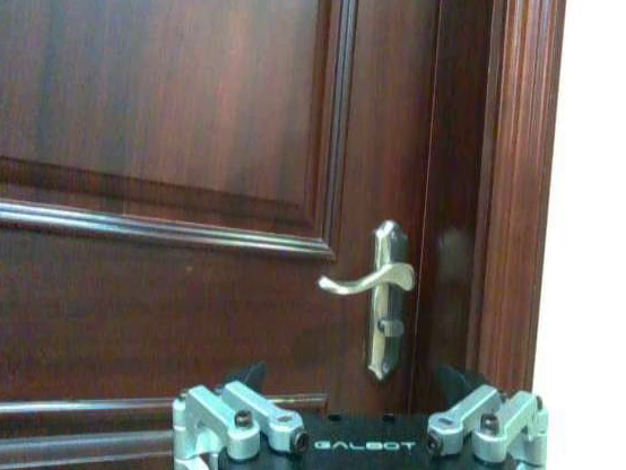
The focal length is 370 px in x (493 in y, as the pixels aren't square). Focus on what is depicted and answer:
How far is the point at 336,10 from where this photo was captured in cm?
42.4

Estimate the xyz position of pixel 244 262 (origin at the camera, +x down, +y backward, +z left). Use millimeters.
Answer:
(23, -400, 72)

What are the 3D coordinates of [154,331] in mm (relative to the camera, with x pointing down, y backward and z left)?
(73, -376, 158)

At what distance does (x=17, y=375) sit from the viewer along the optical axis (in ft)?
1.13

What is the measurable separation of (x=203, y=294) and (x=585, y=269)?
0.45 m

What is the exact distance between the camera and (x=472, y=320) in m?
0.37

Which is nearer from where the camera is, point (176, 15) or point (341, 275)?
point (176, 15)

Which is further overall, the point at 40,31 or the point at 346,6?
the point at 346,6

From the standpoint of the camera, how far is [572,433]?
1.382 feet

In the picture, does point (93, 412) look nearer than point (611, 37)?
Yes

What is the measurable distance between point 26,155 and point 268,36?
0.793 ft

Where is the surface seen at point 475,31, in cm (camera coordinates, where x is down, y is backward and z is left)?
(-17.1, -40.0, -18.3)

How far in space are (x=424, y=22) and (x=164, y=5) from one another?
11.72 inches

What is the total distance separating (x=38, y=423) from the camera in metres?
0.35

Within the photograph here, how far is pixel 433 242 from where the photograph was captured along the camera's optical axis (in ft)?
1.43

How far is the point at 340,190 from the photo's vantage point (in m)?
0.43

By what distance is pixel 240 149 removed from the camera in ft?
1.30

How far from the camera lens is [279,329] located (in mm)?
412

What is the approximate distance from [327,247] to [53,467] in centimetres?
31.3

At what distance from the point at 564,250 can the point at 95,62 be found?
0.52 meters

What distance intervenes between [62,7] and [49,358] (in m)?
0.24
